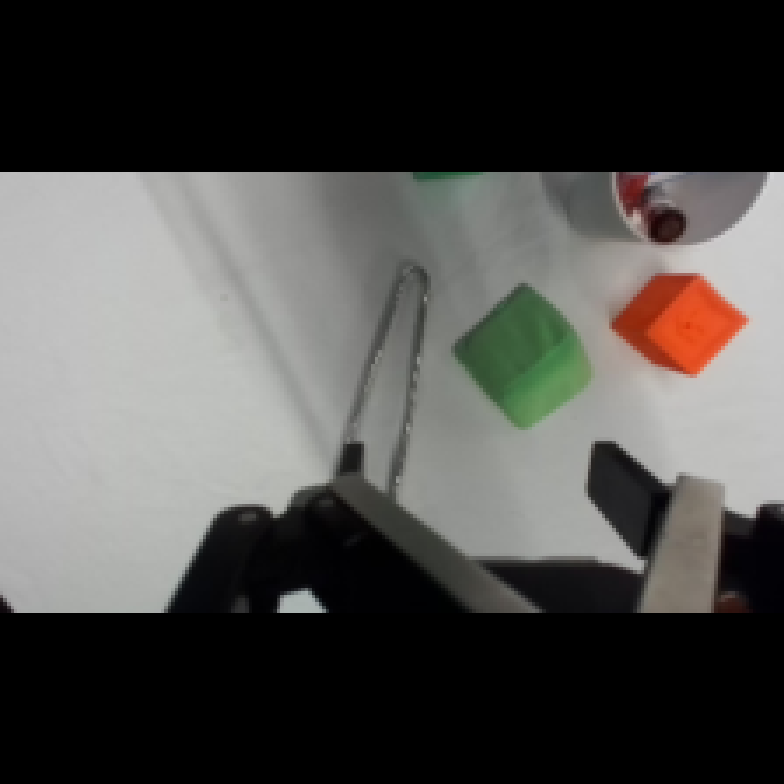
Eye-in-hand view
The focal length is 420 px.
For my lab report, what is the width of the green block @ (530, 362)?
3.4 inches.

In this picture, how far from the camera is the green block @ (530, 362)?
13.5 inches.

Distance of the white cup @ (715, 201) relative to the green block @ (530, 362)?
6.2 inches.

